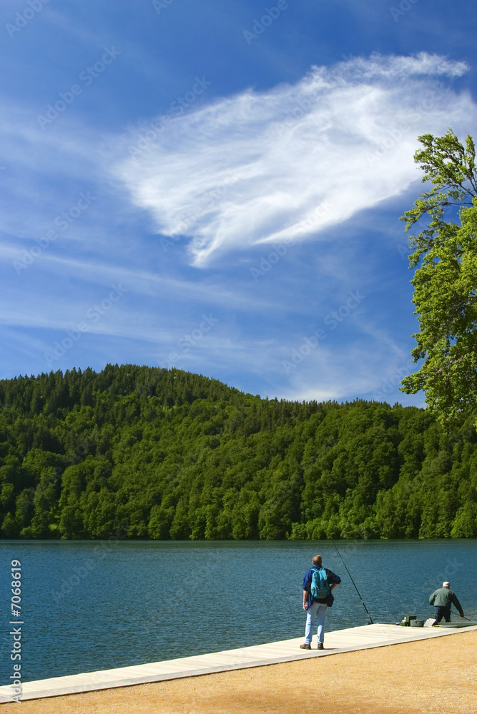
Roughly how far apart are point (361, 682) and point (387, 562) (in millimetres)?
58300

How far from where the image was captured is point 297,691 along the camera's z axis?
1046cm

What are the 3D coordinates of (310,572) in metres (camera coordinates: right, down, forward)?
(1.65, 4.98, 15.30)

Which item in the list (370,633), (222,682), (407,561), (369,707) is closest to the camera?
(369,707)

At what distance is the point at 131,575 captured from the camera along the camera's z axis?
58.9 meters

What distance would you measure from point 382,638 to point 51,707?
9.81 metres

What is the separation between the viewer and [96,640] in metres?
26.0

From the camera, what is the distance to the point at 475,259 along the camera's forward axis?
20.9 metres

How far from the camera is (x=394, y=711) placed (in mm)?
9000

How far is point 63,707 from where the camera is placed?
9906 millimetres

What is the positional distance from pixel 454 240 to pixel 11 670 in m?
20.8

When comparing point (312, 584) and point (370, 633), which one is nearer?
point (312, 584)

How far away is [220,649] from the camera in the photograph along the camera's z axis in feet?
72.7

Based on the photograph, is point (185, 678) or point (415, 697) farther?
point (185, 678)

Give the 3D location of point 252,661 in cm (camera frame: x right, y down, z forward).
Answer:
(27, 617, 1345)

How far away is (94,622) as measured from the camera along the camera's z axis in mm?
31594

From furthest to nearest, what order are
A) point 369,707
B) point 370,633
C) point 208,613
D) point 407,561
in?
1. point 407,561
2. point 208,613
3. point 370,633
4. point 369,707

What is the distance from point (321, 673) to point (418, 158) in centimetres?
2013

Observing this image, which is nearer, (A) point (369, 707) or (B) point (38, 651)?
(A) point (369, 707)

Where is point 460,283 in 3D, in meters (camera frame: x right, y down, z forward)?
(7.22, -2.38, 21.59)

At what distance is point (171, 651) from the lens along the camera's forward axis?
2248cm

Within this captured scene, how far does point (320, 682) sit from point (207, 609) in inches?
968

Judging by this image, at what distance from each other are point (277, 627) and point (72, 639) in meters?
8.27
